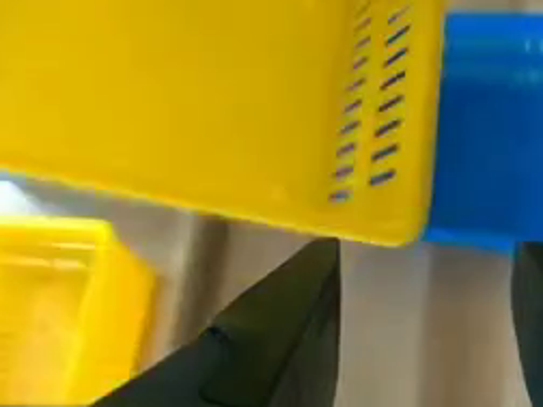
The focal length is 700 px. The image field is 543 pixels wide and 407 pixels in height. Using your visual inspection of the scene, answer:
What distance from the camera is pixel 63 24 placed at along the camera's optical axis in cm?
27.1

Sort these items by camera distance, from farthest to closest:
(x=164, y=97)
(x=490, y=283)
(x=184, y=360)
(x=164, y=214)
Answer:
(x=164, y=214) → (x=490, y=283) → (x=164, y=97) → (x=184, y=360)

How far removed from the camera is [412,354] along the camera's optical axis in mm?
359

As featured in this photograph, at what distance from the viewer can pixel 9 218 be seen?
0.375 meters

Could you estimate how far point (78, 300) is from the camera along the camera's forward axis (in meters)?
0.416

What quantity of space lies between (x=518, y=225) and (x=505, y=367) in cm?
7.2

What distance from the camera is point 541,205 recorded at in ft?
1.140

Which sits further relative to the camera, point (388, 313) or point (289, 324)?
point (388, 313)

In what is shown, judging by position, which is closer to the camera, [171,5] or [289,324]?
[289,324]

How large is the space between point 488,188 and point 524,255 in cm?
27.9

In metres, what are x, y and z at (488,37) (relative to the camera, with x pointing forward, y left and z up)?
(0.334, -0.108, 0.083)

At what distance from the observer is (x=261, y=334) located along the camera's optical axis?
0.245ft

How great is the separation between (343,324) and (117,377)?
0.117m

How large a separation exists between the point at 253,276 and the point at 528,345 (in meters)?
0.327

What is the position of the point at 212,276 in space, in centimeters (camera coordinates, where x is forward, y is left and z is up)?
(42.9, 3.3, -4.3)

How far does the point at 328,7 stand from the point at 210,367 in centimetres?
23.8

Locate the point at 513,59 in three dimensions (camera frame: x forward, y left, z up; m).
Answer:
(0.345, -0.126, 0.075)

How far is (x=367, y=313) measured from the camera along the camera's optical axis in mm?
377

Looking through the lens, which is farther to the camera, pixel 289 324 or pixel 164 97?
pixel 164 97

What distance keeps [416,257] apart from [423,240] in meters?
0.016

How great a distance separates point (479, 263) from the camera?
1.164 ft

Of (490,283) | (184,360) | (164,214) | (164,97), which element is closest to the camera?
(184,360)

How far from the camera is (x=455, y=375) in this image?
34.5 centimetres
